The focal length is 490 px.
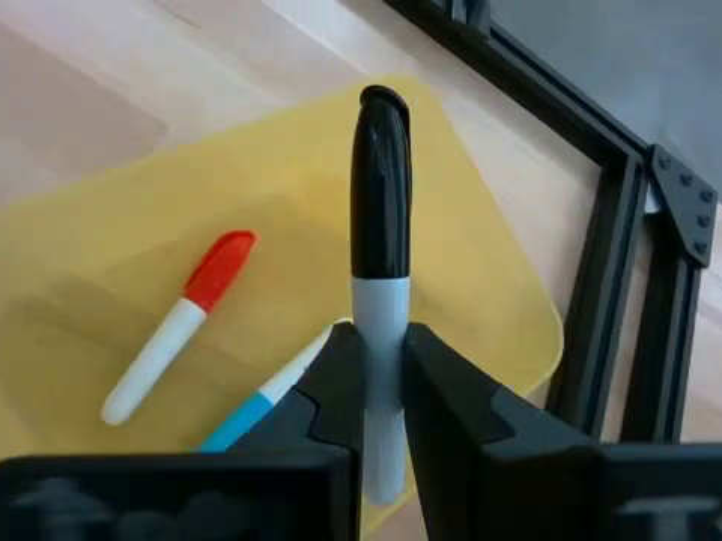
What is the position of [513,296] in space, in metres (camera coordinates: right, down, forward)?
(0.060, 0.010, 0.196)

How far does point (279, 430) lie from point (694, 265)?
1.084 feet

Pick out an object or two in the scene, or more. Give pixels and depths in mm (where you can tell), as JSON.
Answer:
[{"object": "yellow bin", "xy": [497, 302]}, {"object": "black-capped marker", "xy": [379, 226], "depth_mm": 93}]

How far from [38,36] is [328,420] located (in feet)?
0.721

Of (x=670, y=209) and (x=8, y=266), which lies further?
(x=670, y=209)

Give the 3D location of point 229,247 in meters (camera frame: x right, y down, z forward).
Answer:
(-0.055, -0.010, 0.201)

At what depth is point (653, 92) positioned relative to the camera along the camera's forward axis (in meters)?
1.346

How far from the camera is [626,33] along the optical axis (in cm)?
135.8

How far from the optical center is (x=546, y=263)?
0.934 ft

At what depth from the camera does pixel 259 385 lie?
20.2 cm

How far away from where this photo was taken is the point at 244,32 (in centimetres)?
23.8

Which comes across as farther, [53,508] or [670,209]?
[670,209]

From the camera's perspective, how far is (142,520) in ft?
0.119

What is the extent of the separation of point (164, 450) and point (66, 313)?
0.063m

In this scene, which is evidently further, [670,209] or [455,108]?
[670,209]

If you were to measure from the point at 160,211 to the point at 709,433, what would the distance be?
343 mm

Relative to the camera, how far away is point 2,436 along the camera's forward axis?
0.162 metres

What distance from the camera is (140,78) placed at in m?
0.212
